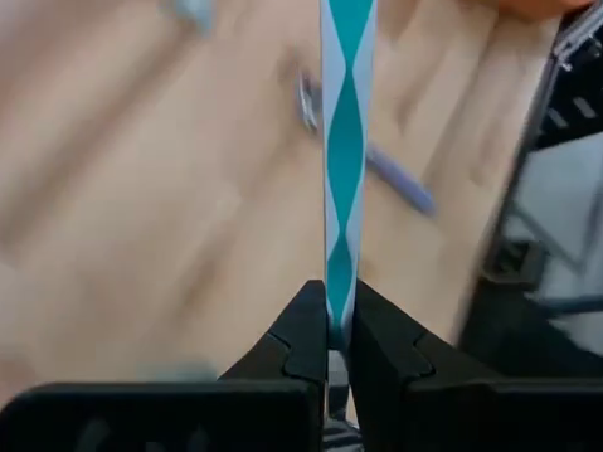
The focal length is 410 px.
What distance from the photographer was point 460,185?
15.00 inches

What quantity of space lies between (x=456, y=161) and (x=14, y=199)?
345 millimetres

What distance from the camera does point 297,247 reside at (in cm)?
29.4

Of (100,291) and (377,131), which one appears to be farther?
(377,131)

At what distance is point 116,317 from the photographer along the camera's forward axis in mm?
233

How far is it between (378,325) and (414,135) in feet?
1.025

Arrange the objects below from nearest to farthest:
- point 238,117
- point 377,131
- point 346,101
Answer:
point 346,101 → point 238,117 → point 377,131

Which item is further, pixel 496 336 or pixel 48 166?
pixel 496 336

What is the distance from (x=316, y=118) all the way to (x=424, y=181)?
0.117 metres

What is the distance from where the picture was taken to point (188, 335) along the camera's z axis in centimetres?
25.1

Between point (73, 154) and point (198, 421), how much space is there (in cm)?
24.0

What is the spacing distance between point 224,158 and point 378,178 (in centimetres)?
13.0

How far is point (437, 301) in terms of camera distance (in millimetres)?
352

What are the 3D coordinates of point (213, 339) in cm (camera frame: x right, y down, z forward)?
(-5.6, 7.2, 25.8)

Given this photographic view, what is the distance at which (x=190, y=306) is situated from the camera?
9.98 inches

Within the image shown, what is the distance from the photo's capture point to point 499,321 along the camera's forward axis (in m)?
0.375

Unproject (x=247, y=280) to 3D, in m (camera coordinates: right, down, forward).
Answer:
(-0.036, 0.036, 0.273)

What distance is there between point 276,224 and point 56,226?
135 millimetres

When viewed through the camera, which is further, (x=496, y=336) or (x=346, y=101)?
(x=496, y=336)

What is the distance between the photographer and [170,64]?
10.46 inches

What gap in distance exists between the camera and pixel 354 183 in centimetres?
7.2

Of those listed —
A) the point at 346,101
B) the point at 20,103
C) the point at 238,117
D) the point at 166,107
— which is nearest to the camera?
the point at 346,101

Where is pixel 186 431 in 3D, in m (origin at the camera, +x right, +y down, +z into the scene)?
(-0.010, 0.018, 0.035)
